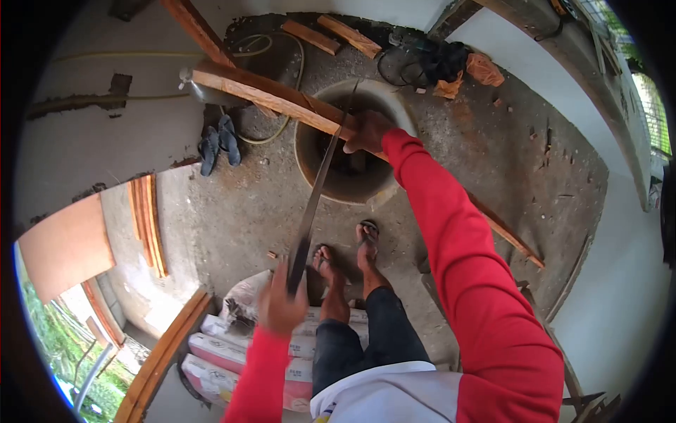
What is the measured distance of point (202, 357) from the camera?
68.7cm

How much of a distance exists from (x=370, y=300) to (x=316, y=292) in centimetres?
47.3

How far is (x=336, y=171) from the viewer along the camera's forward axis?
737 millimetres

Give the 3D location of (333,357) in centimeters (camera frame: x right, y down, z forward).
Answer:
(-3.0, 40.7, 51.1)

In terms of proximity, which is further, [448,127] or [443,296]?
[448,127]

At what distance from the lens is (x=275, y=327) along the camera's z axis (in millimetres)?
294

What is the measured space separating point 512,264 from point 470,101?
1.03m

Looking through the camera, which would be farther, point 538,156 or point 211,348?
point 538,156

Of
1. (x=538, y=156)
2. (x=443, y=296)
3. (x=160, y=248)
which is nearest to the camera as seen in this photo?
(x=443, y=296)

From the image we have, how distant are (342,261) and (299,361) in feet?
1.72

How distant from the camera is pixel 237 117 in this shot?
818mm

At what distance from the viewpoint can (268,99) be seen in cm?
33.5

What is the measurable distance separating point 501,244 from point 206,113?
1.74 m

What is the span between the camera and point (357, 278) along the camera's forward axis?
1058 millimetres

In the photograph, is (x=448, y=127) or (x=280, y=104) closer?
(x=280, y=104)

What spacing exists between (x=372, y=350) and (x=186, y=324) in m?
0.98

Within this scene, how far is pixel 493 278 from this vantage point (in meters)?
0.18

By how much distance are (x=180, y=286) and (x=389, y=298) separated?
57.68 inches

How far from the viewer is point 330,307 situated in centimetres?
75.2

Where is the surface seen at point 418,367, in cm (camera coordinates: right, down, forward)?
(16.8, 35.2, 37.7)

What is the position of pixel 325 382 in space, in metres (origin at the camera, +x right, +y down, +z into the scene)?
(-0.050, 0.451, 0.444)

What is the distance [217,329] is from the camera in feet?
2.96

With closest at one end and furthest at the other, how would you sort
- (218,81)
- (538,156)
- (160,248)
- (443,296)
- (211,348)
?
(443,296), (218,81), (211,348), (538,156), (160,248)
